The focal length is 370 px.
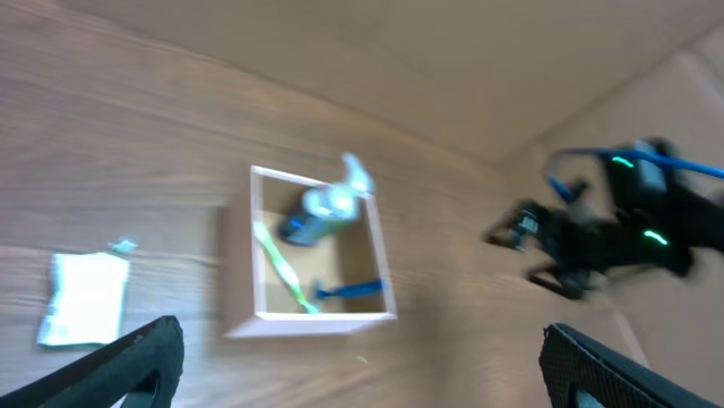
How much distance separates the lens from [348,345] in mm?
540

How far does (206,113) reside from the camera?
1.895ft

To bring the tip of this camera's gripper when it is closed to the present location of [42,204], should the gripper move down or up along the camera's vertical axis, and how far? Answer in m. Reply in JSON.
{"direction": "up", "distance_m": 0.035}

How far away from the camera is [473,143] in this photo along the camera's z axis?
3.342ft

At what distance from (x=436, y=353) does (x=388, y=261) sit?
0.583 ft

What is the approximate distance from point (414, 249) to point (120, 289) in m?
0.502

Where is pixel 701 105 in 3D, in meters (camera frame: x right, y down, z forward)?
(0.733, -0.215, 0.787)

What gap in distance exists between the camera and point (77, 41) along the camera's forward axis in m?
0.501

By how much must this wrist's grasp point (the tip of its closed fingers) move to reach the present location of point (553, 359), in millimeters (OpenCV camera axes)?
(48, 4, -6)

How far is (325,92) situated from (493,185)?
0.595 metres

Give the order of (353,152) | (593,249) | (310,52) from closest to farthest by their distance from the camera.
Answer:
(593,249) < (310,52) < (353,152)

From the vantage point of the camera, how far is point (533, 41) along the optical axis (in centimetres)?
72.7

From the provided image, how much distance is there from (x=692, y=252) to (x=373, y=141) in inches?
23.05

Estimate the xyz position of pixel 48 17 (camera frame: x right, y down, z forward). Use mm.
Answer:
(-426, -253, 492)

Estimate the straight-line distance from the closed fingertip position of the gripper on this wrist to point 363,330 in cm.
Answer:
49.8

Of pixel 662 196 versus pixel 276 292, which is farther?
pixel 276 292

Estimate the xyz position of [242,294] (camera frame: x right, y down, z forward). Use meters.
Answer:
(-0.138, 0.101, 0.419)

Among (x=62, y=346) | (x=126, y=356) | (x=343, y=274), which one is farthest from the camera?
(x=343, y=274)

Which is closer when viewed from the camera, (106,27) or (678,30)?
(106,27)

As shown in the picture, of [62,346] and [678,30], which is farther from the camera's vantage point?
[678,30]

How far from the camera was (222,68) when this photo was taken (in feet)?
2.113

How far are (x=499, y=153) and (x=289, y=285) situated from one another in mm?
806

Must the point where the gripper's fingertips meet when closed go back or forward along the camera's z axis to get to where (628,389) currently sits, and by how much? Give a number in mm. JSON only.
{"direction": "back", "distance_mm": 30}

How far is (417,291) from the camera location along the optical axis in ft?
2.235

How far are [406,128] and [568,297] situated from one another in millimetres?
559

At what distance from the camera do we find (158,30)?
57.7 cm

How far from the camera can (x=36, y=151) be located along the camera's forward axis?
410 millimetres
